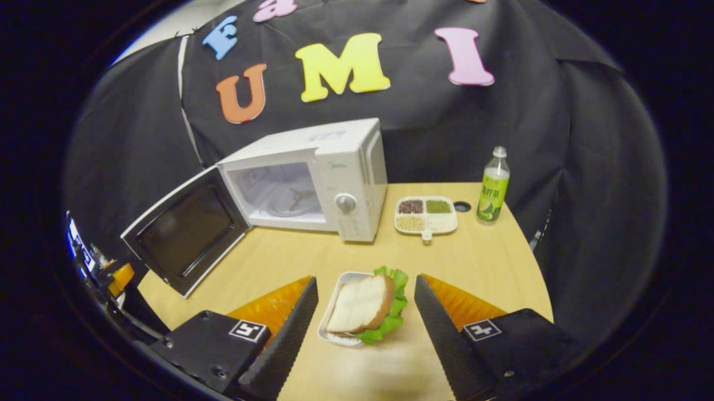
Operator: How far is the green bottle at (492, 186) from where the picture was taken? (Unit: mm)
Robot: Approximately 378 mm
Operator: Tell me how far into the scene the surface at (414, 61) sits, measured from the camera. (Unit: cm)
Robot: Approximately 53.0 cm
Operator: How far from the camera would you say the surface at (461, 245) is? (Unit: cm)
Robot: Approximately 40.8 cm
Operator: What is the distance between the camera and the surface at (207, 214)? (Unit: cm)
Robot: Approximately 45.1 cm
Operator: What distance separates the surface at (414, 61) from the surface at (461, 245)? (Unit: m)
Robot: Approximately 0.684 m
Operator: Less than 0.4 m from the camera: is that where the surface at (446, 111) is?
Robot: No
